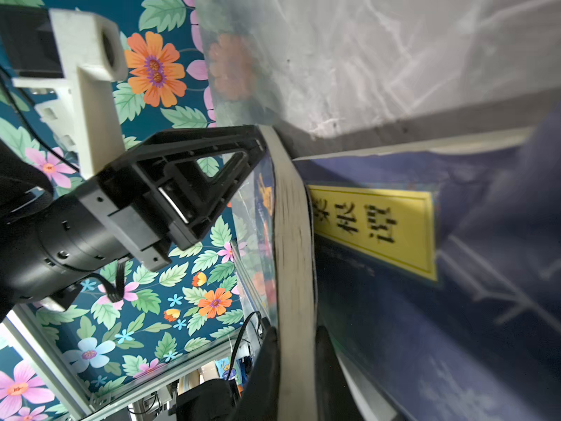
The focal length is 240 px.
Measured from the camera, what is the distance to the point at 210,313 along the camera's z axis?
660 millimetres

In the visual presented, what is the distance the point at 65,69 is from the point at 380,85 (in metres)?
0.17

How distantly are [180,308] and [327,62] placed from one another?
25.25 inches

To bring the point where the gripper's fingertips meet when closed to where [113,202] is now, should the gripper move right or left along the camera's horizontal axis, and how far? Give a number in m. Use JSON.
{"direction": "left", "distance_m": 0.099}

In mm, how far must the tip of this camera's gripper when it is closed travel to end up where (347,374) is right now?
108

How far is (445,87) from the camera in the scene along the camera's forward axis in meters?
0.07

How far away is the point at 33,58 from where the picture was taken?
130 millimetres

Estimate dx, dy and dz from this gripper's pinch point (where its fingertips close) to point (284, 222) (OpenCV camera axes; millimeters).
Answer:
(-2, -42, 22)

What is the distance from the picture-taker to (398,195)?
3.37 inches

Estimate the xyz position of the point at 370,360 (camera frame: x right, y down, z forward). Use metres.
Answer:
(0.053, 0.082, 0.137)

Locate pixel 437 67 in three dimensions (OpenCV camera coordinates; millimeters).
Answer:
(50, -43, 72)

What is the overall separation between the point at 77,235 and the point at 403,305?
0.20m

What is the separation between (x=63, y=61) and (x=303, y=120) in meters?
0.14

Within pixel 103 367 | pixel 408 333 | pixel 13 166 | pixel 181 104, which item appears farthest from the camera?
pixel 103 367

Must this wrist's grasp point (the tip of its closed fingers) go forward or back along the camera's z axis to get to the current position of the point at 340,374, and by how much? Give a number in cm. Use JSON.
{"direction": "back", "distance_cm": 2.6}

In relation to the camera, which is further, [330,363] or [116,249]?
[116,249]

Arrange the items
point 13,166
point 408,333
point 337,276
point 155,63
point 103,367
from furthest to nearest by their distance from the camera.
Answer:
point 103,367 > point 155,63 > point 13,166 > point 337,276 > point 408,333

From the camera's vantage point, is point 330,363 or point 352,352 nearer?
point 330,363

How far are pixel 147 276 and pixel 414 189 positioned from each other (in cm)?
59.5

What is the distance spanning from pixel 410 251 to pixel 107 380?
30.49 inches

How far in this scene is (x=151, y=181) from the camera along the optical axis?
14.8 cm

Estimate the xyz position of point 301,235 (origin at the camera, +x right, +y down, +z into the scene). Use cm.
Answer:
(1.1, 1.1, 11.4)

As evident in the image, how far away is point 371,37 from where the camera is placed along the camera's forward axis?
9.0cm

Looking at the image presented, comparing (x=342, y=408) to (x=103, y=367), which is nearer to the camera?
(x=342, y=408)

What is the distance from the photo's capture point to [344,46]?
0.341ft

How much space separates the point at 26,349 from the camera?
458 millimetres

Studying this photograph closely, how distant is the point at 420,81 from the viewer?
0.08 metres
